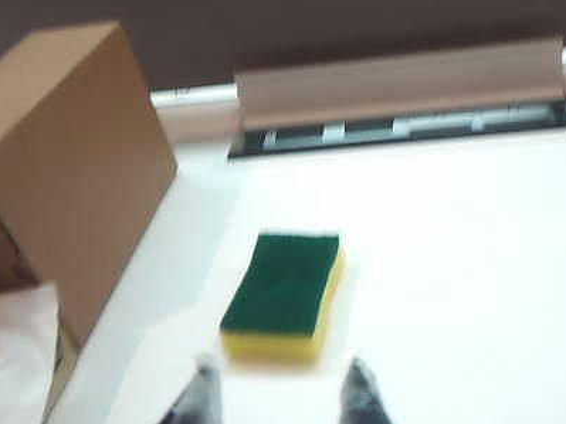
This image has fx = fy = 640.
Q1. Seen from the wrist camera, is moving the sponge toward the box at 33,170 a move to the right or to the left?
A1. left

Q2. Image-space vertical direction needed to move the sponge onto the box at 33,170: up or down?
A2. up

